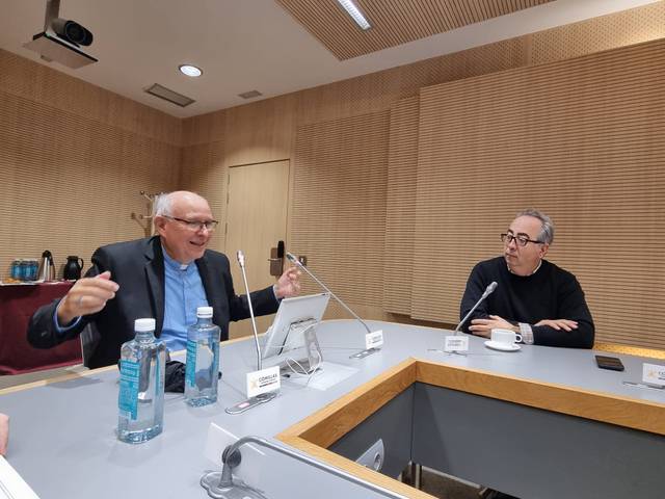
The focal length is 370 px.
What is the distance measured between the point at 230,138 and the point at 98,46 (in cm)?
158

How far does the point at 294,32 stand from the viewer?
2.87 metres

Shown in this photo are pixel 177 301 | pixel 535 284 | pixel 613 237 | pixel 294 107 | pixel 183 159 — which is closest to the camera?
pixel 177 301

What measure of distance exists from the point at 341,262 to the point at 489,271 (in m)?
1.71

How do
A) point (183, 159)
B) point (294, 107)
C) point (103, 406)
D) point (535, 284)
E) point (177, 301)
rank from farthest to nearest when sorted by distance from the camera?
point (183, 159)
point (294, 107)
point (535, 284)
point (177, 301)
point (103, 406)

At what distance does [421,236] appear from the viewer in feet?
10.00

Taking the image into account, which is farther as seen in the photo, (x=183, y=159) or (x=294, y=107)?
(x=183, y=159)

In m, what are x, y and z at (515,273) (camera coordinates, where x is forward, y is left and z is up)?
(2.06, -1.02, -0.14)

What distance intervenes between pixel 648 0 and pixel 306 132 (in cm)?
279

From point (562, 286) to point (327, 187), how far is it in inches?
91.2

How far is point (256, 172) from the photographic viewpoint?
4254 mm

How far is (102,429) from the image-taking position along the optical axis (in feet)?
2.51

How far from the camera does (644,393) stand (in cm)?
109

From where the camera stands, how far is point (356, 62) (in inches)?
130

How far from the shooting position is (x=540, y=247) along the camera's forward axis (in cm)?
198

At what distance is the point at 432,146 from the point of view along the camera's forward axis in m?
3.02

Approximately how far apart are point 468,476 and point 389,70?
324 cm

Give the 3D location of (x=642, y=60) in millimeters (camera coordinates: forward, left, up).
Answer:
(2338, -1966, 1195)

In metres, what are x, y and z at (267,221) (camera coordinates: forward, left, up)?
(4.16, 0.73, 0.31)

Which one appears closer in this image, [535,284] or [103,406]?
[103,406]

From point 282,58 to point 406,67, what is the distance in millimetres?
1116

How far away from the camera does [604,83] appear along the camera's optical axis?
96.2 inches

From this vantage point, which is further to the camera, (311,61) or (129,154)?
(129,154)
